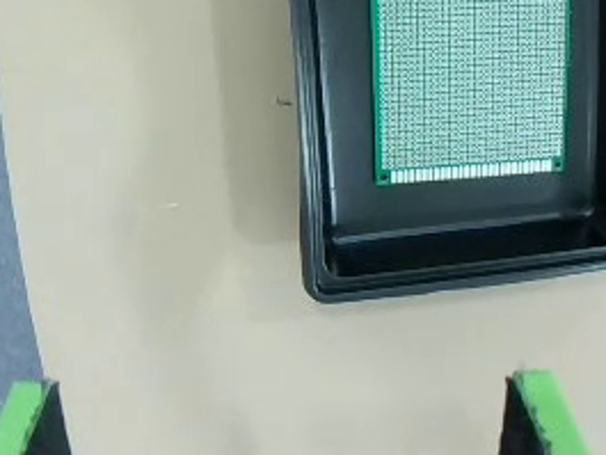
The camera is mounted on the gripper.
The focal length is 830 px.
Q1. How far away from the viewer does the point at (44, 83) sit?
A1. Roughly 12.1 in

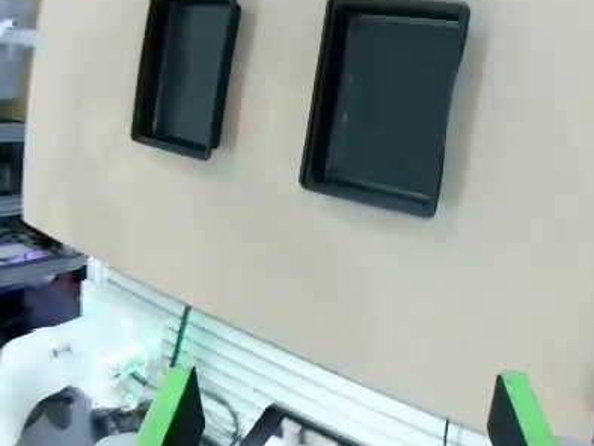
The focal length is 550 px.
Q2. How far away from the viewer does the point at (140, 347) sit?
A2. Roughly 37.0 in

